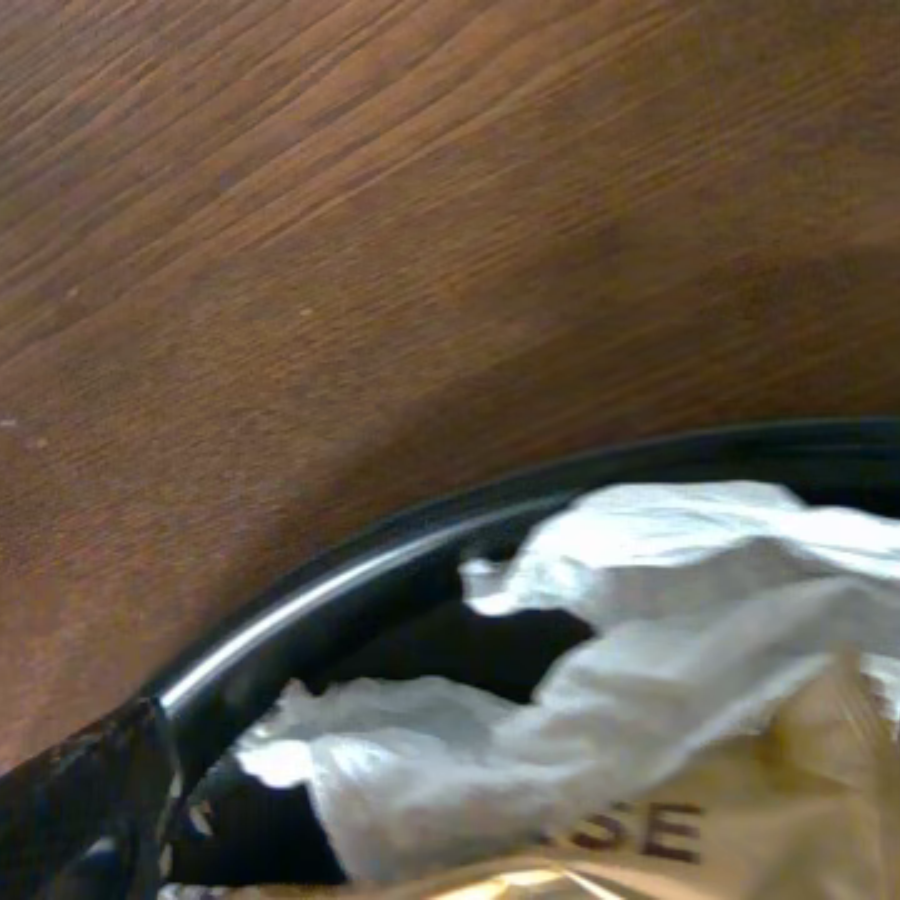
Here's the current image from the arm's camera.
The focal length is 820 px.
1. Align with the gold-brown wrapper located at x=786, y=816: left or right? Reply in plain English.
Right for the gold-brown wrapper located at x=786, y=816.
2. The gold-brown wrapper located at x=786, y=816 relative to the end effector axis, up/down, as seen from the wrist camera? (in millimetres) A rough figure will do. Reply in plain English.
Go 3 mm down.
